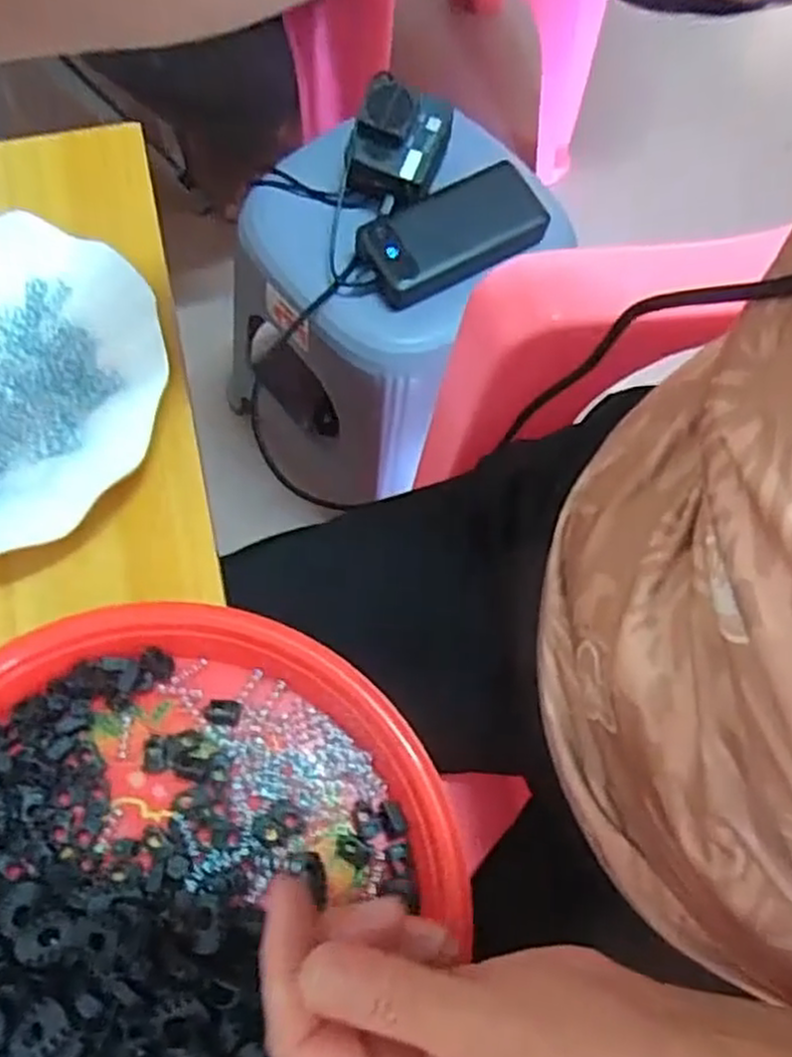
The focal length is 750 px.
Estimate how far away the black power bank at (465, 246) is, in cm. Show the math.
Opposite edges: (366, 270), (535, 191)
True size ≈ 15.8 cm
Size in pixels = √((535 − 366)² + (270 − 191)²) = 187 px
Distance = focal length × true size / size in pixels = 750 × 15.8 / 187 = 63.4 cm
